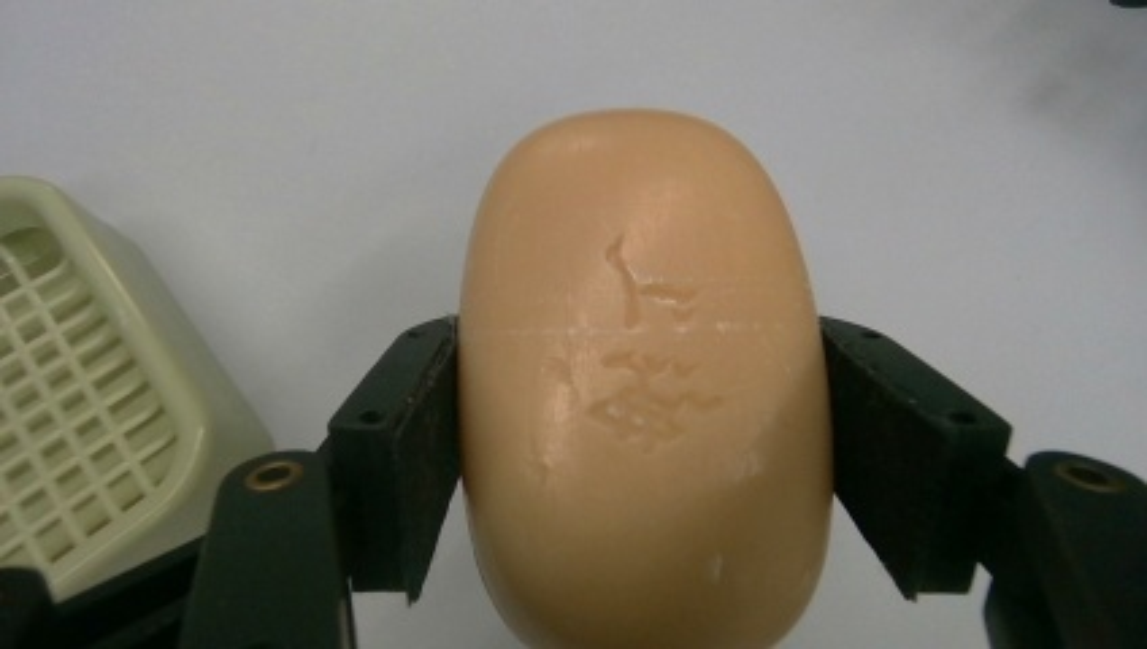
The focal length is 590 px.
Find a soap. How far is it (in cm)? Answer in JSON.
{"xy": [642, 385], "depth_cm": 7.6}
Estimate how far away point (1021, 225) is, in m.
0.21
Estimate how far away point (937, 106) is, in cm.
22.9
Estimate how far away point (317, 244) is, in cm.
19.8
